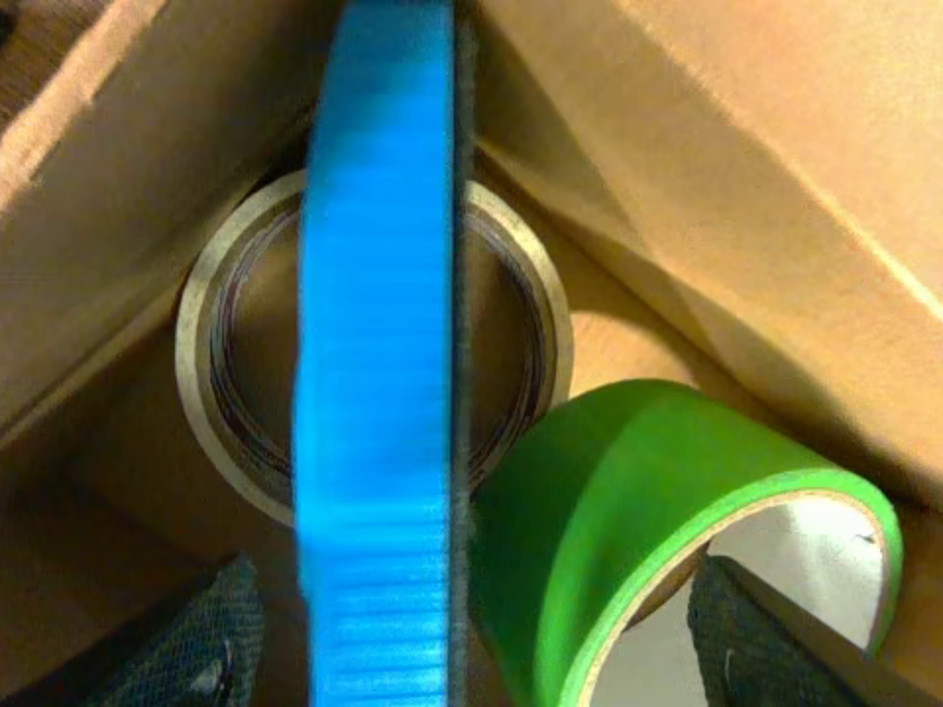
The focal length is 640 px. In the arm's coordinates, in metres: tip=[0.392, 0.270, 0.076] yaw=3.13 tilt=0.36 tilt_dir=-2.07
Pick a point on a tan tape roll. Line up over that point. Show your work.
Tan tape roll: pixel (238, 303)
Where the gripper would land: (477, 582)
Offset right in the image ≈ -0.047 m
Offset up in the image ≈ 0.039 m
Image right, in the arm's axes = (cos(yaw), sin(yaw)) = (cos(3.13), sin(3.13)) = (-1.000, 0.012)
Image up, in the arm's axes = (-sin(yaw), cos(yaw)) = (-0.012, -1.000)
Move = offset right × image right + offset up × image up = -0.047 × (-1.000, 0.012) + 0.039 × (-0.012, -1.000) = (0.047, -0.040) m
Goal = tip + move = (0.392, 0.270) + (0.047, -0.040) = (0.439, 0.230) m
Distance to move = √(0.047² + (-0.040)²) = 0.062 m
Lined up to begin with (within 0.02 m)? 0.062 ≥ 0.02, so no
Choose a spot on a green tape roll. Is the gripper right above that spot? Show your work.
Green tape roll: pixel (645, 464)
Where the gripper would land: (477, 582)
Offset right in the image ≈ 0.037 m
Offset up in the image ≈ 0.009 m
Image right, in the arm's axes = (cos(yaw), sin(yaw)) = (cos(3.13), sin(3.13)) = (-1.000, 0.012)
Image up, in the arm's axes = (-sin(yaw), cos(yaw)) = (-0.012, -1.000)
Move = offset right × image right + offset up × image up = 0.037 × (-1.000, 0.012) + 0.009 × (-0.012, -1.000) = (-0.037, -0.009) m
Goal = tip + move = (0.392, 0.270) + (-0.037, -0.009) = (0.355, 0.261) m
Distance to move = √((-0.037)² + (-0.009)²) = 0.038 m
Lined up (within 0.02 m)? 0.038 ≥ 0.02, so no
